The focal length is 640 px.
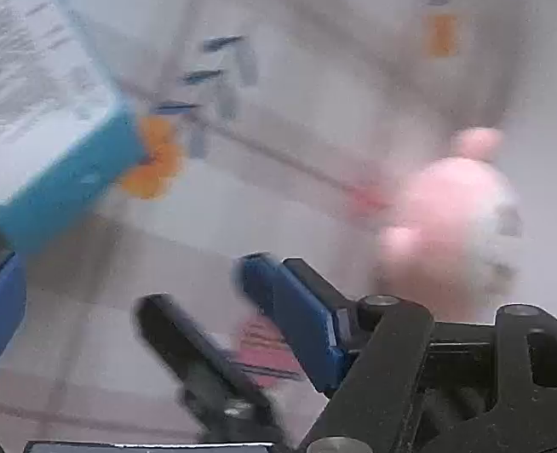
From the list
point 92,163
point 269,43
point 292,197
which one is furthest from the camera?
point 292,197

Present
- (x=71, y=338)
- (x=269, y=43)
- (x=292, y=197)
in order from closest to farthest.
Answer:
(x=71, y=338)
(x=269, y=43)
(x=292, y=197)

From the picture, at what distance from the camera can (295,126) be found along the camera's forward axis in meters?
0.307

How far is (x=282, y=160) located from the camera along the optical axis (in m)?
0.305

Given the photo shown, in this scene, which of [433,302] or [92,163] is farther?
[433,302]

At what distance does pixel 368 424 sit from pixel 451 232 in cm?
25.9

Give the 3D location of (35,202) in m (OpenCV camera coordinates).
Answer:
(-0.082, -0.007, 0.206)

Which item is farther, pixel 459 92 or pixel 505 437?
pixel 459 92

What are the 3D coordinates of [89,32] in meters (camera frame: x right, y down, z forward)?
(-0.072, -0.074, 0.229)

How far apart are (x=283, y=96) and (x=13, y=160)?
141 millimetres

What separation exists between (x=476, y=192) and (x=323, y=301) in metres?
0.230

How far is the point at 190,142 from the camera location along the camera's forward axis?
26.9cm

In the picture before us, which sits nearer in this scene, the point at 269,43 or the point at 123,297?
the point at 123,297

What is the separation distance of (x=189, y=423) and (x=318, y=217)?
12.1cm

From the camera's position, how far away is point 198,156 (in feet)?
0.897

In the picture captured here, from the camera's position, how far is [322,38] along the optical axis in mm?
308

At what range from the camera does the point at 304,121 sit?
1.018 feet

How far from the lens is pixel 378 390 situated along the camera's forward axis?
78mm

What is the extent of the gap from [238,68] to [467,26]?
0.187 metres

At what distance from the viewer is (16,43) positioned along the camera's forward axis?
0.629 ft

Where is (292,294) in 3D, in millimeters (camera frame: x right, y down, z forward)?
(3, 14, 129)

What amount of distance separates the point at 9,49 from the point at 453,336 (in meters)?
0.167

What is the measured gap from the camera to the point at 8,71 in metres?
0.192
